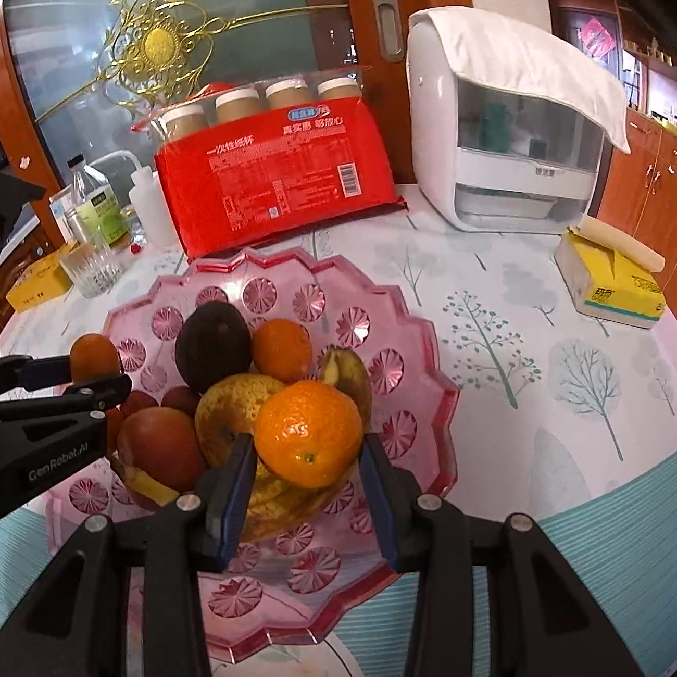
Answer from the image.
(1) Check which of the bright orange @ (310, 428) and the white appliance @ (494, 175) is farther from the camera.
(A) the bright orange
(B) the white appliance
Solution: (B) the white appliance
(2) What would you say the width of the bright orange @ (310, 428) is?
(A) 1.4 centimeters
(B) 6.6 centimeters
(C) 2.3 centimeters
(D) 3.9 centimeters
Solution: (D) 3.9 centimeters
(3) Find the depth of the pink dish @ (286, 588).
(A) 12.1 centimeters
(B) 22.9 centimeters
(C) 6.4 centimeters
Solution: (A) 12.1 centimeters
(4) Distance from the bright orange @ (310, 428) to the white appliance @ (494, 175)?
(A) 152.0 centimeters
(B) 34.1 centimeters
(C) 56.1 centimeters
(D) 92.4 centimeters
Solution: (B) 34.1 centimeters
